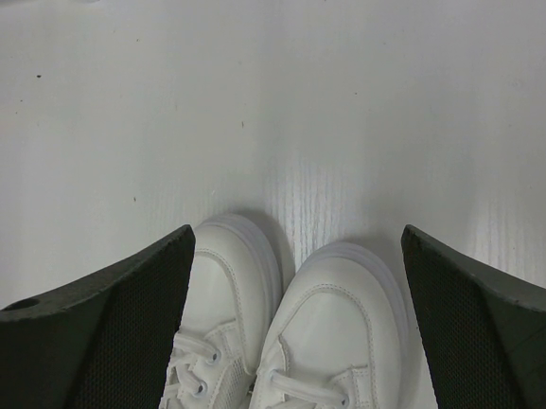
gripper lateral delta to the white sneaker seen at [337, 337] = 1 inch to the right
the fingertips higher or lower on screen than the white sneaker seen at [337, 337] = higher
